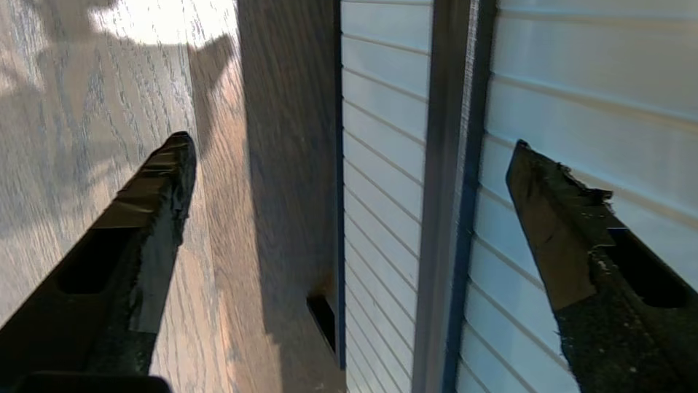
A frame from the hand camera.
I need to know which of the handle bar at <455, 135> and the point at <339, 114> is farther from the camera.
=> The point at <339, 114>.
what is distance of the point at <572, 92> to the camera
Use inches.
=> 5.5 in.
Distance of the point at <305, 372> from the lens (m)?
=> 0.554 m.
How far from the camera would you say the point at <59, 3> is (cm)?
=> 32.8 cm.
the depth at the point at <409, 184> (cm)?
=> 24.8 cm.
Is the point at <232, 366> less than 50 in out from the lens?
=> Yep.
